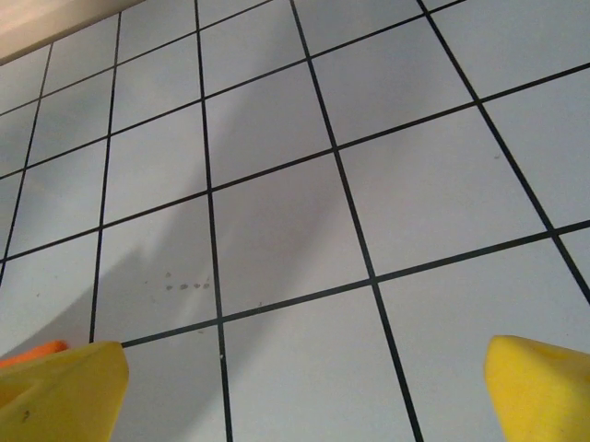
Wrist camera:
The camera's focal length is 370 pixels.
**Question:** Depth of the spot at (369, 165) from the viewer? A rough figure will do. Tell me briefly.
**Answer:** Approximately 0.25 m.

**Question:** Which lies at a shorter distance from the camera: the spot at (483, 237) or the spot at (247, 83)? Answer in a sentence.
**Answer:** The spot at (483, 237) is nearer.

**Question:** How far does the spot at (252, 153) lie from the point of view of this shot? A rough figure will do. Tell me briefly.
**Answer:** About 0.28 m.

